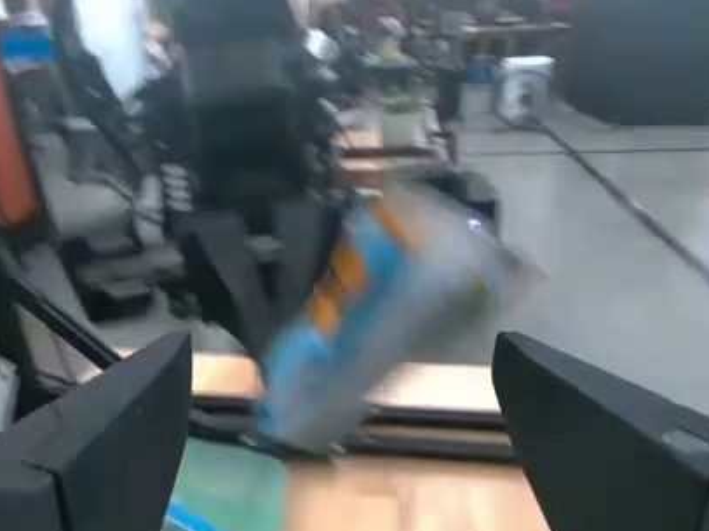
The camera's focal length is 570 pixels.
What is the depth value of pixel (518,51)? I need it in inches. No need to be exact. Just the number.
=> 230
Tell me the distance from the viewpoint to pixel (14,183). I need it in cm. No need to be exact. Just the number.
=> 300
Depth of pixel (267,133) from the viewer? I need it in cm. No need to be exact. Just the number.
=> 27
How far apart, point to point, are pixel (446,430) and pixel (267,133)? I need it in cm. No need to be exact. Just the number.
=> 53
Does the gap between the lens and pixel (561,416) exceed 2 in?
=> yes
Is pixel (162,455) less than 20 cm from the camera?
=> yes
